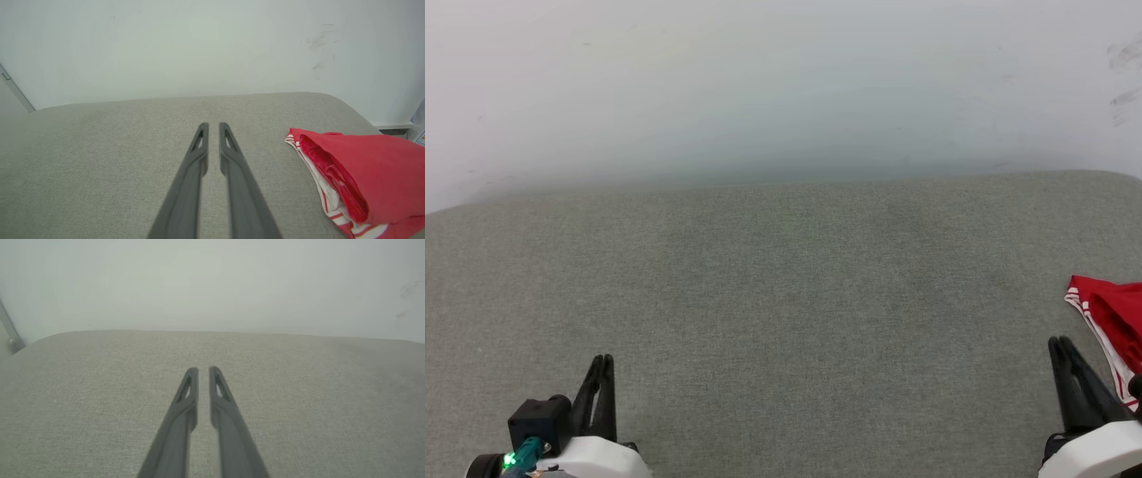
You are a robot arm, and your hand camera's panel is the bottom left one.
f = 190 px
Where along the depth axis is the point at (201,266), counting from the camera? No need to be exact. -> around 57 cm
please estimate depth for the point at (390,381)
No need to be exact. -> around 32 cm
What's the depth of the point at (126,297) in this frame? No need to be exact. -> around 61 cm
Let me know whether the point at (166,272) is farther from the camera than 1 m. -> nope
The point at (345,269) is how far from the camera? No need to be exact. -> around 58 cm
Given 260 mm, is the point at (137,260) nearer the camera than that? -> nope
